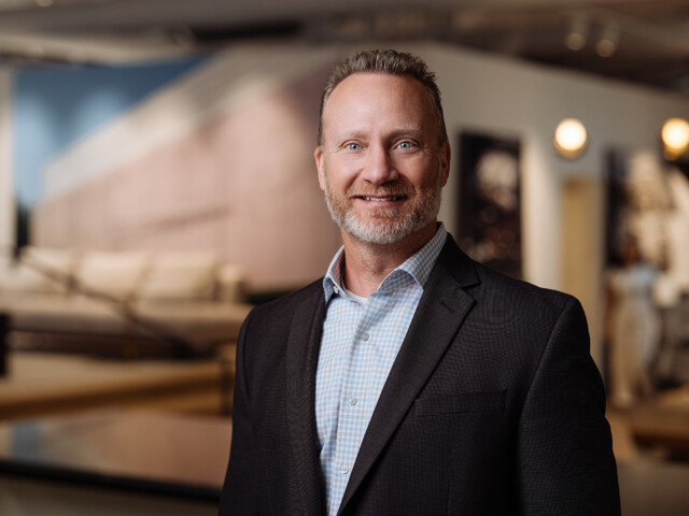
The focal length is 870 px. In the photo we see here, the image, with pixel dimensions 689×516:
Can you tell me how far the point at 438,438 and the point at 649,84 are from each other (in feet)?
29.9

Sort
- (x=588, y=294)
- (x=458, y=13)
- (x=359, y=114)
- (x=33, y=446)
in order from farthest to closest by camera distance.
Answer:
(x=588, y=294)
(x=458, y=13)
(x=33, y=446)
(x=359, y=114)

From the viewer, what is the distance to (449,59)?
796cm

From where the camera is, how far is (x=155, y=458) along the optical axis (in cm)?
408

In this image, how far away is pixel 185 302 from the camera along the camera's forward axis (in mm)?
9094

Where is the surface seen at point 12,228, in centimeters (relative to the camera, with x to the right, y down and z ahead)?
(-394, -35, 1028)

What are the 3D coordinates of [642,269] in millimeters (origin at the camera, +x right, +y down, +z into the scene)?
(3057, 116, 8898)

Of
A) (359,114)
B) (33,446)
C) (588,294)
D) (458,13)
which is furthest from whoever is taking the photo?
(588,294)

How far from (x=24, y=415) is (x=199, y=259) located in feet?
9.72

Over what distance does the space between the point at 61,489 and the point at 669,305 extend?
6.69 m

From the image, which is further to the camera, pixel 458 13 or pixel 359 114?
pixel 458 13

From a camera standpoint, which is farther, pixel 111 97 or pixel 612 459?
pixel 111 97

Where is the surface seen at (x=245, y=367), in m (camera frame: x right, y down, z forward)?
(-0.17, 0.19, 1.54)

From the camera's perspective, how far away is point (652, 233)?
918 cm

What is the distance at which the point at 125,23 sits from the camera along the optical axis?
9070 millimetres

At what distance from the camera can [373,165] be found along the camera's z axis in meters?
1.21

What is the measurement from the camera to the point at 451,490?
4.06ft

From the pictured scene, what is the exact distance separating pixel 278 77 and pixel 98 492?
19.1ft

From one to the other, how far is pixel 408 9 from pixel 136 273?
4.12 meters

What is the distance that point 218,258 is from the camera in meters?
9.18

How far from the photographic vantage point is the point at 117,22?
9.05 m

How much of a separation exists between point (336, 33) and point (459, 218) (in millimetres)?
2282
